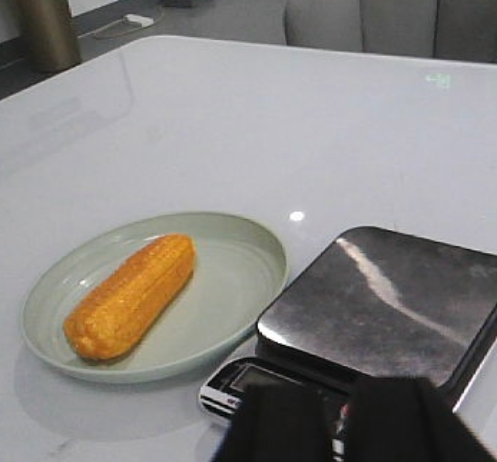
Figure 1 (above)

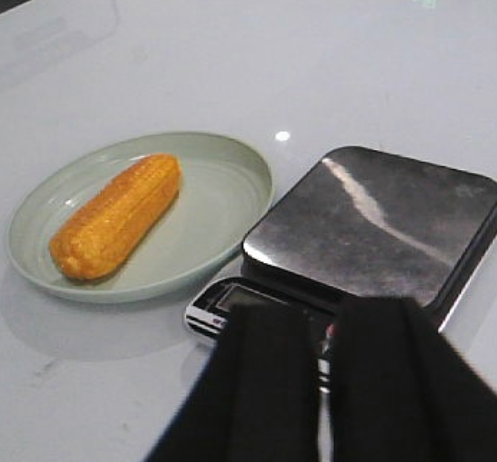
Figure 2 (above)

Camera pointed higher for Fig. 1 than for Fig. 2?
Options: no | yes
yes
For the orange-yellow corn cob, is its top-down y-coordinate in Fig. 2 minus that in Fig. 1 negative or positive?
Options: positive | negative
negative
